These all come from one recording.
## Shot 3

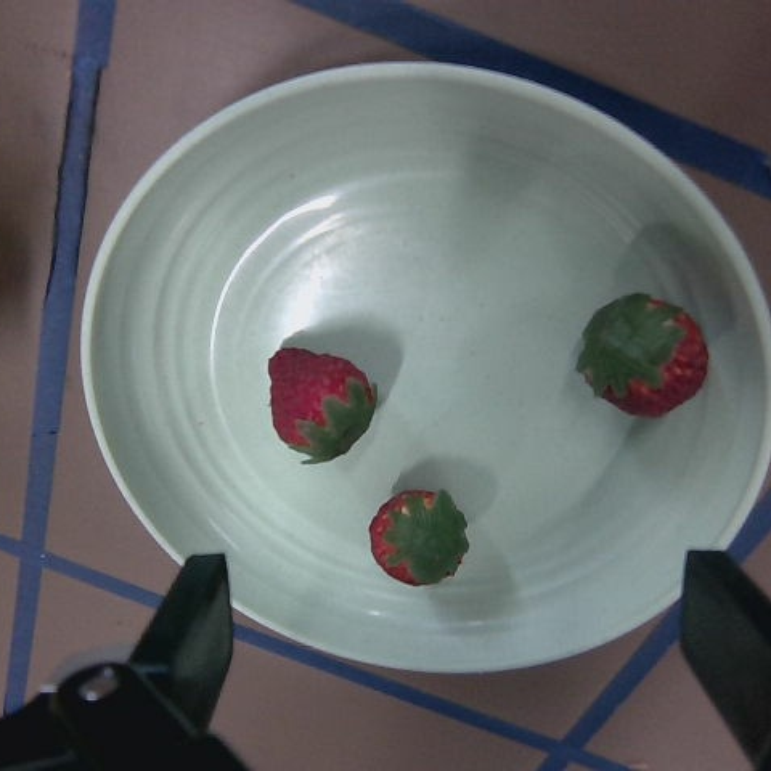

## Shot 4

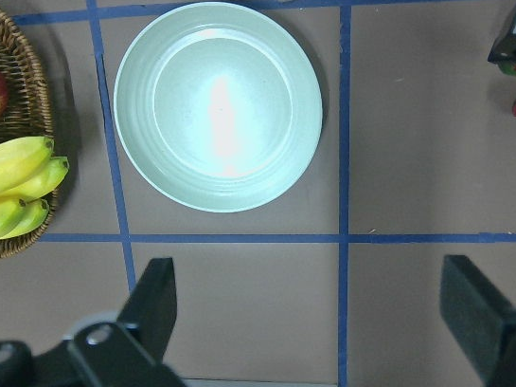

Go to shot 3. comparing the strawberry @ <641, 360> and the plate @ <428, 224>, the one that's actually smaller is the strawberry.
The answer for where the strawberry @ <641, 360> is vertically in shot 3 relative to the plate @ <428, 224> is down.
